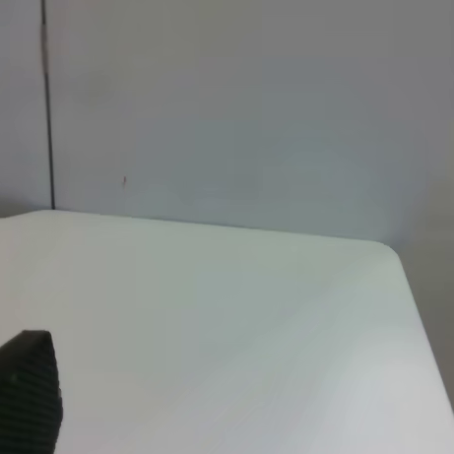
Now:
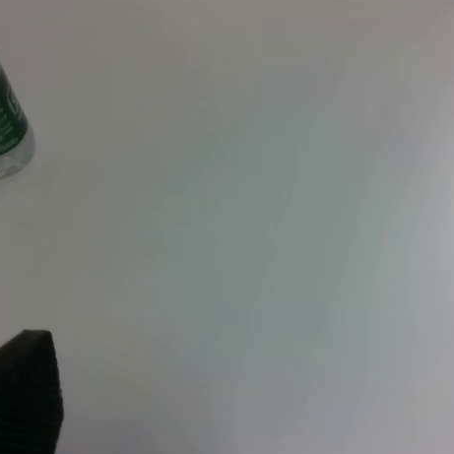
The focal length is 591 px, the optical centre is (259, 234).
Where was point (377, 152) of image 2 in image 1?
[262, 445]
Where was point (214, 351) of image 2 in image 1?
out of view
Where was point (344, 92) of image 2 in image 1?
[234, 375]
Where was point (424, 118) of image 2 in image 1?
[308, 408]
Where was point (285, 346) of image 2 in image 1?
out of view
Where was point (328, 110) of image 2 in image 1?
[218, 396]
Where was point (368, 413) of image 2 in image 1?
out of view
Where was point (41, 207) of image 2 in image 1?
out of view
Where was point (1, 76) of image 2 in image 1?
out of view
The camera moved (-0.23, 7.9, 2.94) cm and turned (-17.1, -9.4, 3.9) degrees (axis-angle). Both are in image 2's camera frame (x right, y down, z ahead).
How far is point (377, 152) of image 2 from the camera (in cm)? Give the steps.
In image 1: (262, 445)
Lens distortion: small
Corrected for the turn = (262, 445) rotated by (17.1, 9.4, -3.9) degrees = (366, 258)
Disparity in y = 258 − 152 = 106 px
Pixels from centre = 258 − 234 = 24 px
Depth = (focal length × move down − pixels from centre × move ahead) ÷ disparity = (591 × 7.9 − 24 × 2.94) ÷ 106 = (4668.9 − 70.56) ÷ 106 = 4598.34 ÷ 106 = 43.4 cm
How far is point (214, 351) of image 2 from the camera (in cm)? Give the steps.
In image 1: out of view, so can't triangulate
Depth by eye ≈ 34.6 cm
